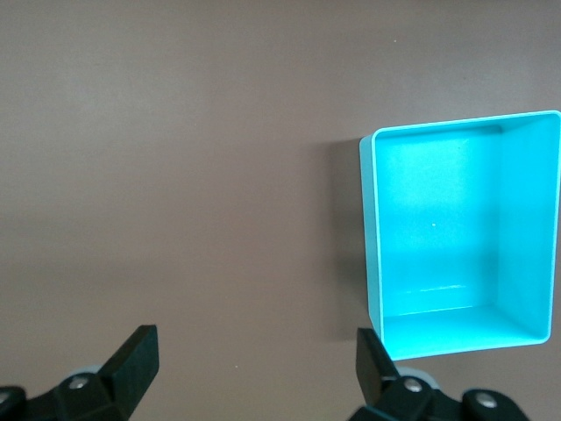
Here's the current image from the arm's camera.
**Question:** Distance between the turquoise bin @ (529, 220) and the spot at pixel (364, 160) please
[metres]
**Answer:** Around 0.245 metres, point to point.

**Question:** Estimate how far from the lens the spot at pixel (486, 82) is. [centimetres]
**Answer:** The camera is 50.0 centimetres from the spot at pixel (486, 82).

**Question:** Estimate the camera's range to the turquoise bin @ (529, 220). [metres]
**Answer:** It's about 0.472 metres away.

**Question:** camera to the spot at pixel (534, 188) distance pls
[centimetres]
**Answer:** It's about 45.8 centimetres away.

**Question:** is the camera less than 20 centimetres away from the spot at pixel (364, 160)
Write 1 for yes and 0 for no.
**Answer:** 0

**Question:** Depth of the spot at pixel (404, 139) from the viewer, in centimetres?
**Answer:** I'd estimate 51.3 centimetres.

